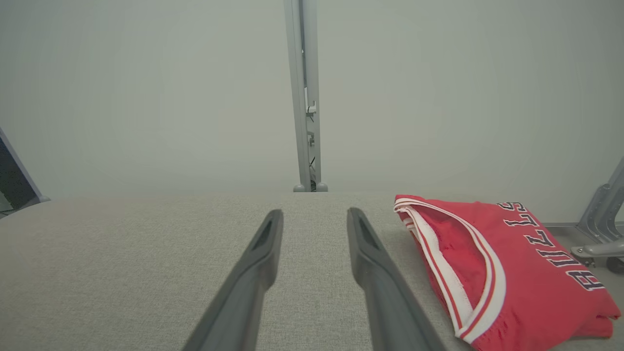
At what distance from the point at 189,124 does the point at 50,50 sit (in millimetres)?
421

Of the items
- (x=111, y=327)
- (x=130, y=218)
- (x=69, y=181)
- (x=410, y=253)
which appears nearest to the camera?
(x=111, y=327)

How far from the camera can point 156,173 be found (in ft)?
2.611

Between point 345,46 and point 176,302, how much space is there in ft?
2.168

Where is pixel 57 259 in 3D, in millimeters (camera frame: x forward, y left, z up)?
(342, 378, -97)

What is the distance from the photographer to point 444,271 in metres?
0.253

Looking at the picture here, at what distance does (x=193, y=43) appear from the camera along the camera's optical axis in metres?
0.625

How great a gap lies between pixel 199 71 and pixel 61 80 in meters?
0.419

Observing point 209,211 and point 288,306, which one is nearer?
point 288,306

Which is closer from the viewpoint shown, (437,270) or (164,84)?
(437,270)

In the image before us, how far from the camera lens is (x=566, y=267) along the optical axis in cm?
25.3

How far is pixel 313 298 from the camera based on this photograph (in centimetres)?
26.6

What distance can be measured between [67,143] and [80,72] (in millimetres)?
241

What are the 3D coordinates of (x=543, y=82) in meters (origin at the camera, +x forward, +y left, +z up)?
(0.606, -0.613, 0.296)

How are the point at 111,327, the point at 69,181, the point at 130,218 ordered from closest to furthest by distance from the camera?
the point at 111,327, the point at 130,218, the point at 69,181

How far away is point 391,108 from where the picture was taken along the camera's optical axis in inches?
26.67

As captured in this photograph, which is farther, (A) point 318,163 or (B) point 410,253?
(A) point 318,163

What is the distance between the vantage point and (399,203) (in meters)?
0.302

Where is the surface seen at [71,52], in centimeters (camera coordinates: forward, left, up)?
(63.2, 66.6, 39.4)

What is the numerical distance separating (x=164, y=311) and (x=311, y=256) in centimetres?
17.8

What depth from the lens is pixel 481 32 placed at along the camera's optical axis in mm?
574

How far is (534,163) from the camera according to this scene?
2.333 feet

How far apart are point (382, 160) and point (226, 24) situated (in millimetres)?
567
